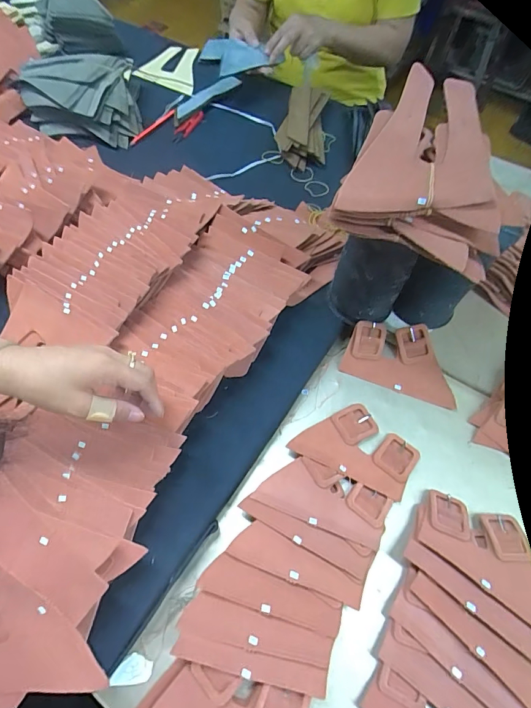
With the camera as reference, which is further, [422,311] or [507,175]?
[507,175]

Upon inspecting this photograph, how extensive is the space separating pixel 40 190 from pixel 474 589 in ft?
2.486

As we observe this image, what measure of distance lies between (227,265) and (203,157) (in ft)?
1.107

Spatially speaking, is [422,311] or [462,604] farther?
[422,311]

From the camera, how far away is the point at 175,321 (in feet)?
1.607

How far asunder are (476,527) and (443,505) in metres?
0.044

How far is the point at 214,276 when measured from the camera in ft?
1.731

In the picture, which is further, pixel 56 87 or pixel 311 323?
pixel 56 87

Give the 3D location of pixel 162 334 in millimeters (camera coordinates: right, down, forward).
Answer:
(-125, -24, 477)

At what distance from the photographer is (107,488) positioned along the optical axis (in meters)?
0.396

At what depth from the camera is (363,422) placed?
51.3 cm

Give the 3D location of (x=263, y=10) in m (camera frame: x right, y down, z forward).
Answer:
(-0.004, -0.866, 0.987)

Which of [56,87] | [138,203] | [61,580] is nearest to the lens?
[61,580]

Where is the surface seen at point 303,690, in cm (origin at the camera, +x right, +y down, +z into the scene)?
(3.6, 31.3, 36.5)

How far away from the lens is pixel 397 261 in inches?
17.59

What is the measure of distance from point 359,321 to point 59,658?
48.9cm

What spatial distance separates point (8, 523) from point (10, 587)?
56 mm

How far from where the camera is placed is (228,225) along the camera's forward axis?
21.91 inches

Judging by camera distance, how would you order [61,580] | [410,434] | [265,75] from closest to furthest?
1. [61,580]
2. [410,434]
3. [265,75]

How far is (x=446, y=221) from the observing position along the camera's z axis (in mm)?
389

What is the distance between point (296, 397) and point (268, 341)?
86mm

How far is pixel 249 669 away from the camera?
36.8 centimetres

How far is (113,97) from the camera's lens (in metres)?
0.743
